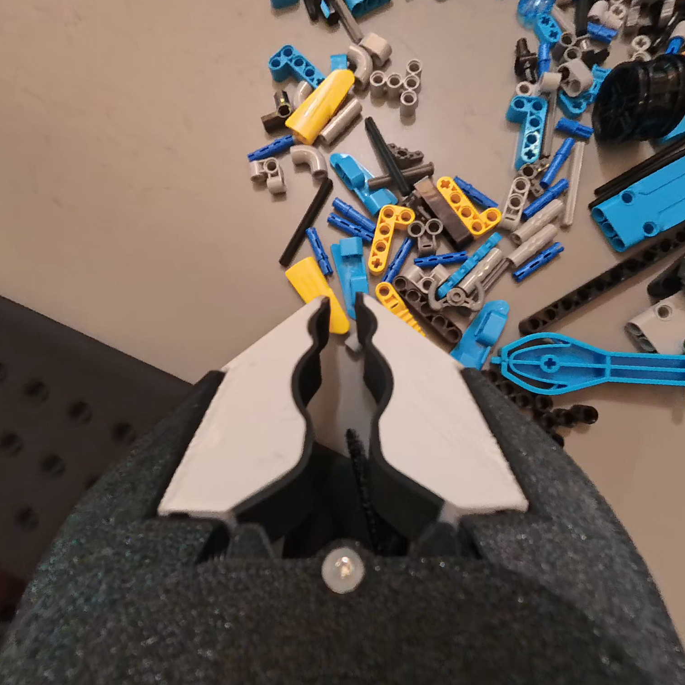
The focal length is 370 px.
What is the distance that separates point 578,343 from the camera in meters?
0.147

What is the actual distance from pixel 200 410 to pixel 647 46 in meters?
0.244

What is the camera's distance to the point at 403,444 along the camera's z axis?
75 mm

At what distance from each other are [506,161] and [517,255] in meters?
0.049

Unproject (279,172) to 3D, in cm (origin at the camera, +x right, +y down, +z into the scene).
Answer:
(-3.0, -8.0, 17.1)

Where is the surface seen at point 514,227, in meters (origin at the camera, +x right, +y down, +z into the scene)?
(0.077, -0.051, 0.160)

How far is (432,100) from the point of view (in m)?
0.175

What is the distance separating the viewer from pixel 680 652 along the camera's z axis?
0.155 ft

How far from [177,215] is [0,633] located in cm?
21.9

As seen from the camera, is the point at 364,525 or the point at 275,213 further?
the point at 275,213

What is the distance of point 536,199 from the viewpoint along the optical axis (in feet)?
0.532

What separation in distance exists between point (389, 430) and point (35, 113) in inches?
9.82

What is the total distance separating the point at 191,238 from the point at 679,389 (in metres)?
0.230

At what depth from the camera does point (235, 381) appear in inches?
3.62

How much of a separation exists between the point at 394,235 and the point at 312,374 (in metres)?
0.095

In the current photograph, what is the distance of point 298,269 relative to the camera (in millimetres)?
166

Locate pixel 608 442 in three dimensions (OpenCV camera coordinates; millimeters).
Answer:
(113, 42, 154)

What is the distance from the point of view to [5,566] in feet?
0.495

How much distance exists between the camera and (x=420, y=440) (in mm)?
76
